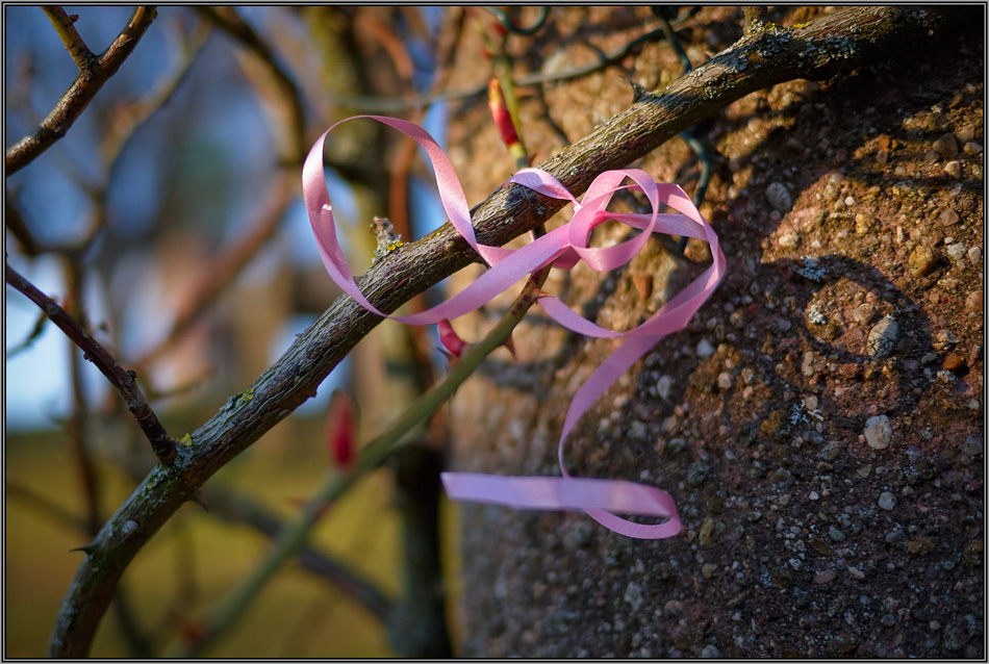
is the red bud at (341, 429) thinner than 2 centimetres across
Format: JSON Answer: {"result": true}
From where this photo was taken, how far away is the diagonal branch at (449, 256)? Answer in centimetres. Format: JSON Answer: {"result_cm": 15.4}
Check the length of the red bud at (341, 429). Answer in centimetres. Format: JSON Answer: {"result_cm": 2.0}
